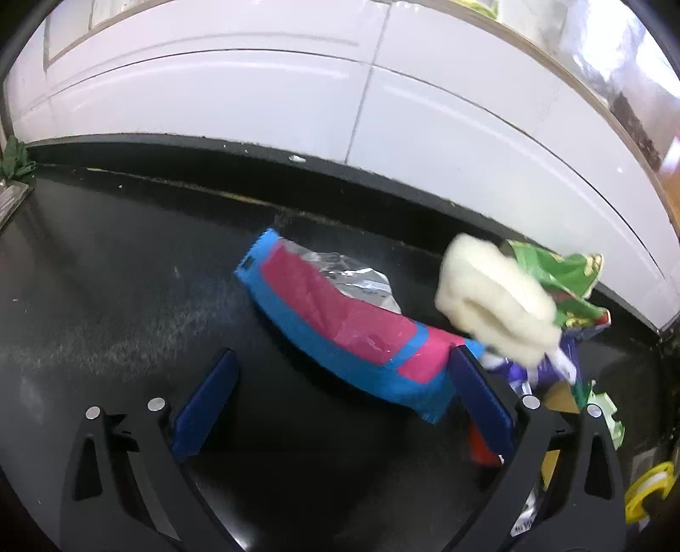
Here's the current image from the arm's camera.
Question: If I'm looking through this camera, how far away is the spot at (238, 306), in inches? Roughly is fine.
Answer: 5 in

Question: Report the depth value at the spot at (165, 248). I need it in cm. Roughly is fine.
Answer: 15 cm

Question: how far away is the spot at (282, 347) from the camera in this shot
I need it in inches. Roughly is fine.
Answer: 5 in

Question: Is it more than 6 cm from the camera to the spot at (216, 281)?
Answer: yes

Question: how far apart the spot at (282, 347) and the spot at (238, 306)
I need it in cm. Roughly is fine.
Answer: 3 cm

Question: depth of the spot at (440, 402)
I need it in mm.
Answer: 114 mm

